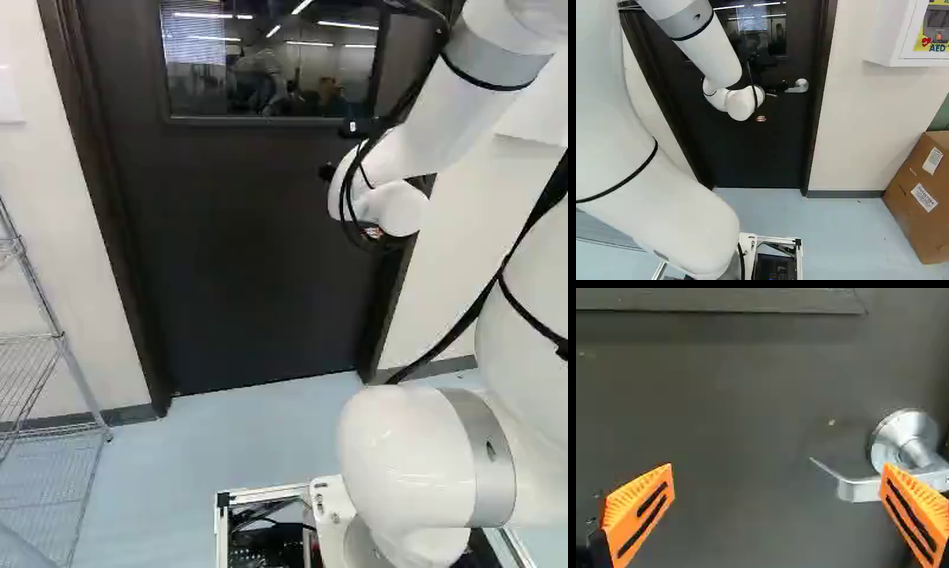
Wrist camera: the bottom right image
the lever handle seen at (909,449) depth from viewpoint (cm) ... 30.4
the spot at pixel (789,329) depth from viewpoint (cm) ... 24.6
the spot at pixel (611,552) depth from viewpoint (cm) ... 12.9
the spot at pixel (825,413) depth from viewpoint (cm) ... 29.3
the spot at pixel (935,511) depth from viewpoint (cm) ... 13.2
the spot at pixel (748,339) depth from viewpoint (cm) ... 24.4
